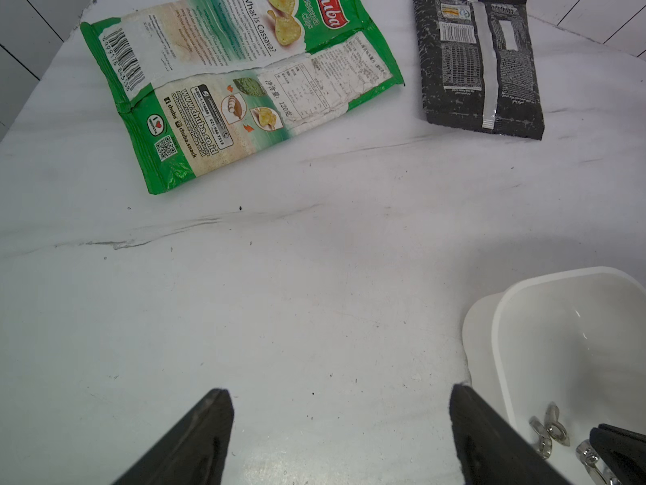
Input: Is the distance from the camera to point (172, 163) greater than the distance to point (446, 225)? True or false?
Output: false
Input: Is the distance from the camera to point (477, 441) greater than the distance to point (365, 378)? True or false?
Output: false
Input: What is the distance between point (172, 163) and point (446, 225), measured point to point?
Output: 279 mm
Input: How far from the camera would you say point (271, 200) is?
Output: 272 mm
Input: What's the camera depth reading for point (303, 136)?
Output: 289 mm
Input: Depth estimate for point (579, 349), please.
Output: 283 mm
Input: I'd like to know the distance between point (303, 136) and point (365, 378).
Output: 234 mm
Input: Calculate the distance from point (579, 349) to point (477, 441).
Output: 314 mm
